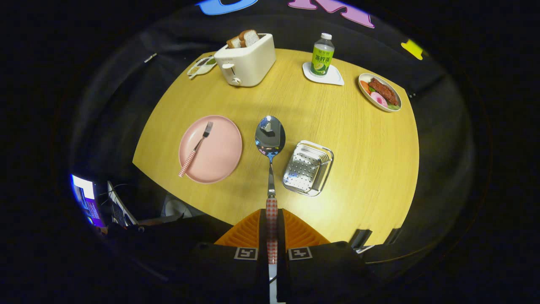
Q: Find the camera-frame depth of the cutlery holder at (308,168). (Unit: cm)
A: 31.2 cm
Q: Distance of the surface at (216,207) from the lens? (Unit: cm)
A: 32.1 cm
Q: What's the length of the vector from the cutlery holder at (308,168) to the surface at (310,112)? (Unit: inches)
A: 7.0 in
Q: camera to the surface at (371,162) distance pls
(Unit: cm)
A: 30.4 cm
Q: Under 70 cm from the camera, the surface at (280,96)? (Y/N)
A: Y
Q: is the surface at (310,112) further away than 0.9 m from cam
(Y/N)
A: N
